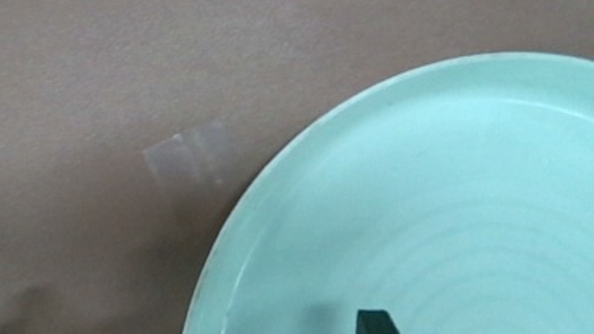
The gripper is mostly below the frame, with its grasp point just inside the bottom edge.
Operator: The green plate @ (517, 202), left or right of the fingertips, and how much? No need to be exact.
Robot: From here, 94mm to the right.
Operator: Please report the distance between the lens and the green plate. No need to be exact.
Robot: The depth is 171mm.
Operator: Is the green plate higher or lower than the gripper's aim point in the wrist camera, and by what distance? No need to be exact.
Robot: Moving 30mm up aligns it.
